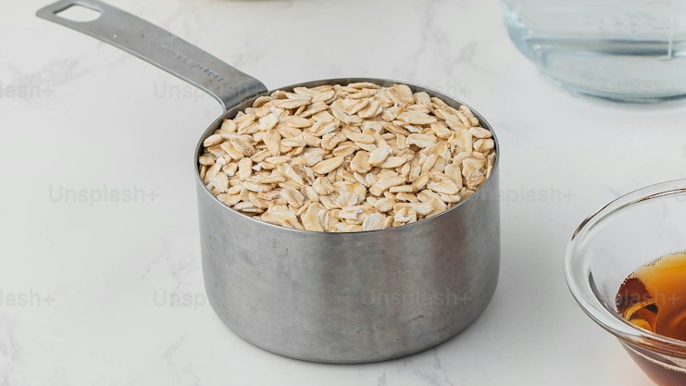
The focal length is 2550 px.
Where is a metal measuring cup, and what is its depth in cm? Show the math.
Location: (316, 266)
Edge pixels: (41, 7), (449, 337)
Span in pixels = √((449 − 41)² + (337 − 7)²) = 525 px
True span ≈ 14.1 cm
Distance = focal length × true span ÷ span in pixels = 2550 × 14.1 ÷ 525 = 68.5 cm
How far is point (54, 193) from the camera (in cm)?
76.9
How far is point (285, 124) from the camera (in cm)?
72.4
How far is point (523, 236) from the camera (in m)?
0.75
